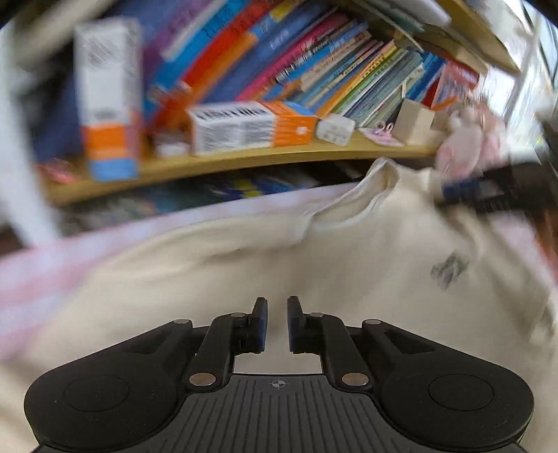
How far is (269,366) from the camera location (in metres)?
0.17

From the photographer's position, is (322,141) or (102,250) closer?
(102,250)

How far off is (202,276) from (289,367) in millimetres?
103

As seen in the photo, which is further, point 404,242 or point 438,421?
point 404,242

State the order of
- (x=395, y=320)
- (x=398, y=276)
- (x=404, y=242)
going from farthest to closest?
1. (x=404, y=242)
2. (x=398, y=276)
3. (x=395, y=320)

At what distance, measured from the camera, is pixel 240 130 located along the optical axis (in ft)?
0.88

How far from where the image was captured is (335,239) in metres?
0.26

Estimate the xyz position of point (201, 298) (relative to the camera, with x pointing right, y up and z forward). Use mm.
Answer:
(-62, -46, 197)

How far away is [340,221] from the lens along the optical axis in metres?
0.28

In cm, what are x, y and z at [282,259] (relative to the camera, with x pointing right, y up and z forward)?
(0.3, -1.7, 23.6)

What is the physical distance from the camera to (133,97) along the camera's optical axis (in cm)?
19.2

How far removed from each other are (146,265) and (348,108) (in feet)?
1.19

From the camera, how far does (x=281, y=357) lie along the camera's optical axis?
17.3 centimetres

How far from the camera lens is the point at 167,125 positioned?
0.27m

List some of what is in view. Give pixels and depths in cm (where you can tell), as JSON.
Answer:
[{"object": "pink checked cloth", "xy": [52, 265]}, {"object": "wooden shelf", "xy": [244, 157], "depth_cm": 28.0}, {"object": "cream sweatshirt", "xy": [244, 265], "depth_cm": 22.6}]

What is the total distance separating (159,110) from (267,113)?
0.13 m

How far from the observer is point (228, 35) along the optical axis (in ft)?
0.73

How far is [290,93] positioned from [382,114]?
189 mm
